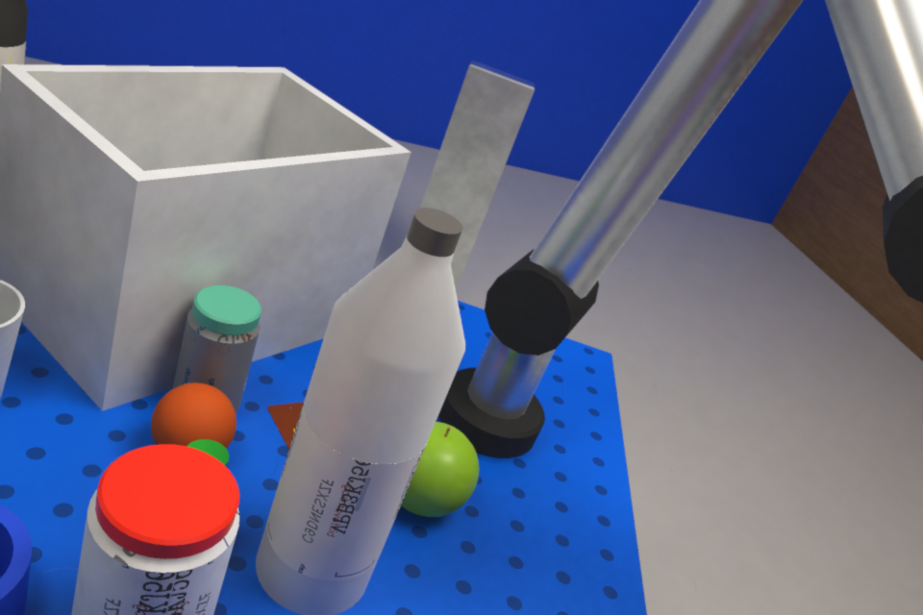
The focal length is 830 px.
> camera to the jar near (158, 534) distance pls
roughly 0.45 m
> How far is the bottle near (364, 423) from me, looking through this camera?
roughly 0.51 m
> How far is the jar near (158, 534) away from the bottle near (364, 423)?
roughly 0.13 m
> Give me the difference in range between pixel (793, 67) and pixel (828, 600), the first being farther.
roughly 1.77 m
> Which of pixel (718, 520) and the ball near (193, 416) is at the front, depth-wise?
the ball near (193, 416)
> Where along the depth axis is pixel (536, 244), counting from the camera?
roughly 2.94 m
> Find out if pixel (740, 194) is farther than 6.7 m from the camera
(Y/N)
N
> How far do you reckon pixel (718, 520) is from the ball near (193, 416)?
roughly 1.60 m
